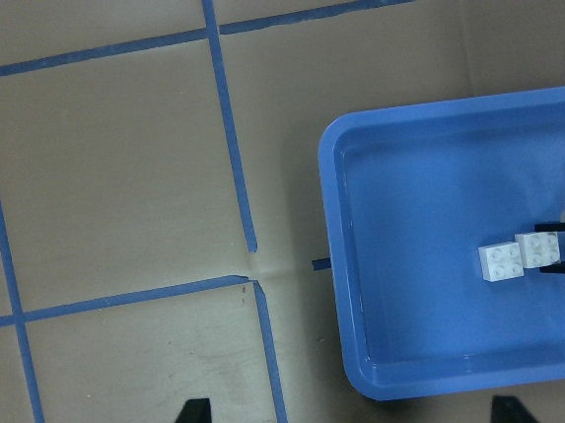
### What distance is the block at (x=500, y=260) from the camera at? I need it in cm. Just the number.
42.7

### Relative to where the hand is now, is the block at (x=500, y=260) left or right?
right

